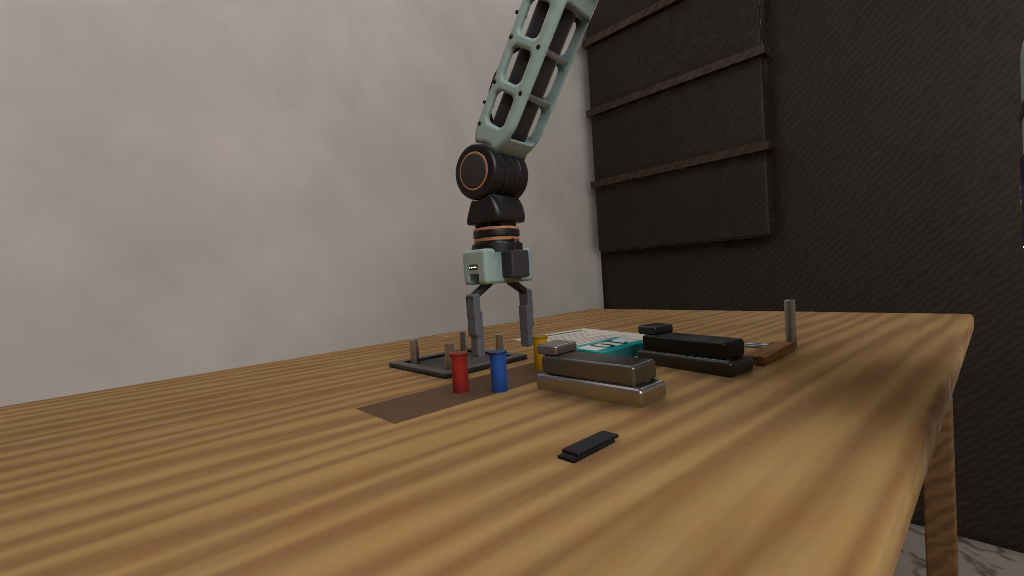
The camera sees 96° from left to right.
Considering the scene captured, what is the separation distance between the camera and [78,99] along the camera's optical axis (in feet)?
3.238

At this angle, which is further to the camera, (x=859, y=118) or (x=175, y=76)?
(x=859, y=118)

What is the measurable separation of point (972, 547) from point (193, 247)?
2.277 meters

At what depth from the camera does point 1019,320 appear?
4.135 ft

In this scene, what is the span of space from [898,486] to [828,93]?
1668 mm

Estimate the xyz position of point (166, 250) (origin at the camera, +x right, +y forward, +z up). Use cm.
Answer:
(-81.6, 108.5, 8.9)

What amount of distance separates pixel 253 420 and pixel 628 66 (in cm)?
201.4

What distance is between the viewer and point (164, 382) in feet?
2.735

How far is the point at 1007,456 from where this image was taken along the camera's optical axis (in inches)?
50.99

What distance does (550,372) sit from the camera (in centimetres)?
59.2

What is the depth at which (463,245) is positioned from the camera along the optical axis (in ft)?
5.521

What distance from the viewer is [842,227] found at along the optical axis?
5.041ft

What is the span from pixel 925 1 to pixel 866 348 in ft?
4.277

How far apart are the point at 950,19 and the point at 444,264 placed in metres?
1.673

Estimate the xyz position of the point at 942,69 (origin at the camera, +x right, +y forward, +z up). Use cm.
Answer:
(125.1, 133.6, 63.5)

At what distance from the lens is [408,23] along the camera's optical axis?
1546 millimetres

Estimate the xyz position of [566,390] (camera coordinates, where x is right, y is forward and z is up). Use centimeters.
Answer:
(6.8, 56.9, -12.7)

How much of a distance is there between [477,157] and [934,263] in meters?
1.532

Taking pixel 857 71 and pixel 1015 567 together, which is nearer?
pixel 1015 567

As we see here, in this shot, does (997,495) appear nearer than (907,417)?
No

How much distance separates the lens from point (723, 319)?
119.3cm

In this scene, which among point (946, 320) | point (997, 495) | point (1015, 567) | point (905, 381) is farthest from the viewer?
point (997, 495)

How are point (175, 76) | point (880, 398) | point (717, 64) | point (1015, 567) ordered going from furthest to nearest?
point (717, 64), point (1015, 567), point (175, 76), point (880, 398)
